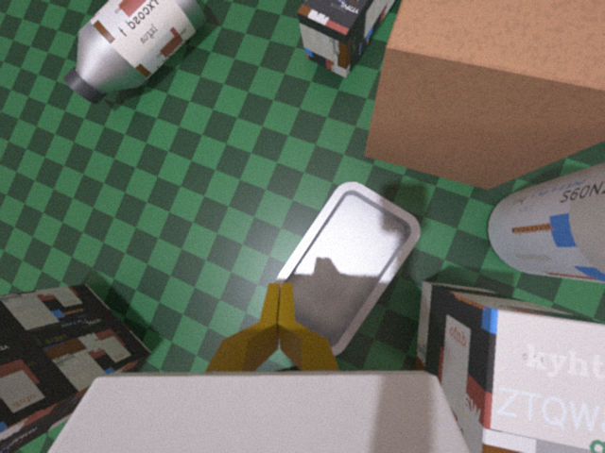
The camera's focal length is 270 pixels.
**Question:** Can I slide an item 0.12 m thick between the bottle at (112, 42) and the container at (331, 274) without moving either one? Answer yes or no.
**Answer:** yes

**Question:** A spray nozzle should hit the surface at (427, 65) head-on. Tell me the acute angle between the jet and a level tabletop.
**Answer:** 0°

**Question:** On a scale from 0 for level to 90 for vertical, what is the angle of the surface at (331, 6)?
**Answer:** 0°

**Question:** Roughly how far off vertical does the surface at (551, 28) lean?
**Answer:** 90°

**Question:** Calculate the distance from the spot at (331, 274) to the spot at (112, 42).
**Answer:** 0.27 m

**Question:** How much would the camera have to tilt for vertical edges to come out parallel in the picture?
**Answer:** 80°

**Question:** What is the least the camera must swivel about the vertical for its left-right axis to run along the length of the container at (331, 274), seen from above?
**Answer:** 56°

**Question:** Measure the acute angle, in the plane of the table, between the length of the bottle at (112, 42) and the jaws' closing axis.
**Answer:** 41°

